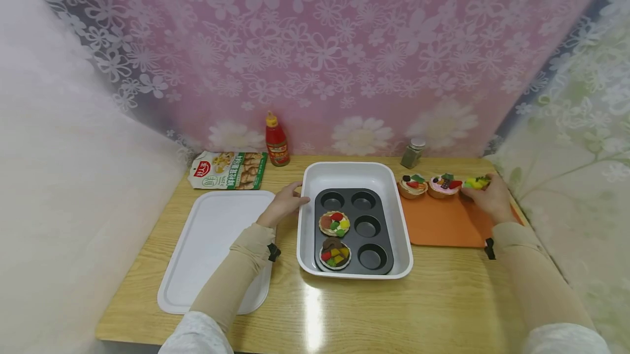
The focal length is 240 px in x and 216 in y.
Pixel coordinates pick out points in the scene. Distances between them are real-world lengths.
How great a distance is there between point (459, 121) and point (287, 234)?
23.13 inches

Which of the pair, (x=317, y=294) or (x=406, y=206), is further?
(x=406, y=206)

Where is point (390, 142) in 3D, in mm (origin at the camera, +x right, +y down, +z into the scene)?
(258, -122, 745)

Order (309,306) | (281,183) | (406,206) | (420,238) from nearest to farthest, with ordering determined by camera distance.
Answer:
(309,306)
(420,238)
(406,206)
(281,183)

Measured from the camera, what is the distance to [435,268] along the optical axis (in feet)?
1.80

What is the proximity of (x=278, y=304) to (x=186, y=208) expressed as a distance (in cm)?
40.2

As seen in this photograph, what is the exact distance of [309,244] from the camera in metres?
0.58

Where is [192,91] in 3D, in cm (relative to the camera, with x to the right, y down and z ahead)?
(-30.8, -25.2, 62.4)

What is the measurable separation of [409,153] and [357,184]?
20.3 cm

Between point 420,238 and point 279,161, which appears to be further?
point 279,161

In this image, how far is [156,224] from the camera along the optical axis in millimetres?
655

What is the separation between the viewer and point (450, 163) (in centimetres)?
78.5

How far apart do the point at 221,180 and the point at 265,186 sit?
143 mm

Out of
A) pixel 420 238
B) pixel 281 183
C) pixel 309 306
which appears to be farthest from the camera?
pixel 281 183

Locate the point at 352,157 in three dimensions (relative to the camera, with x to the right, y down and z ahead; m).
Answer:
(0.152, -0.077, 0.826)

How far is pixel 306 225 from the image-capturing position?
61.7 centimetres

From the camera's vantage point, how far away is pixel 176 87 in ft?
2.01

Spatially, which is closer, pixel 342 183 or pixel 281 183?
pixel 342 183

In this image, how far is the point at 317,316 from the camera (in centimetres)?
48.6

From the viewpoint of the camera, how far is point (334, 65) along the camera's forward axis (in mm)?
529

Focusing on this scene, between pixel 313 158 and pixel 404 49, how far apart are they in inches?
17.58

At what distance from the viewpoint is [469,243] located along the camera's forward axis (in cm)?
58.5

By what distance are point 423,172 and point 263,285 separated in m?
0.60
